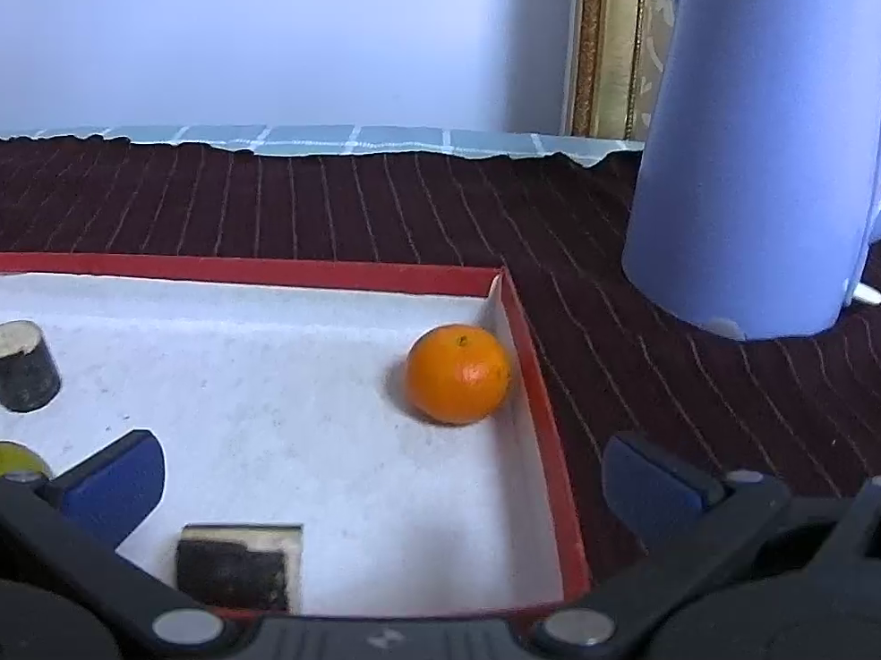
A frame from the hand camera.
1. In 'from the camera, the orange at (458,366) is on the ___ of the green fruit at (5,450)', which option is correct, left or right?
right
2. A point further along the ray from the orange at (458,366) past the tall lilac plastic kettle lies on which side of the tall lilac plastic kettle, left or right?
right
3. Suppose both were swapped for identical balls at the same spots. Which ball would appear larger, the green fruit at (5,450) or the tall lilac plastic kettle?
the green fruit
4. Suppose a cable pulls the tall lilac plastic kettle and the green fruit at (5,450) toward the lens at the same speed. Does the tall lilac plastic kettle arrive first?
no
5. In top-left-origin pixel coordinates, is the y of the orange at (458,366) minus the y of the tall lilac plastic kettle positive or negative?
positive
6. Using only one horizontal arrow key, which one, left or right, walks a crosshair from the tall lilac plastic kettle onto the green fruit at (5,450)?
left
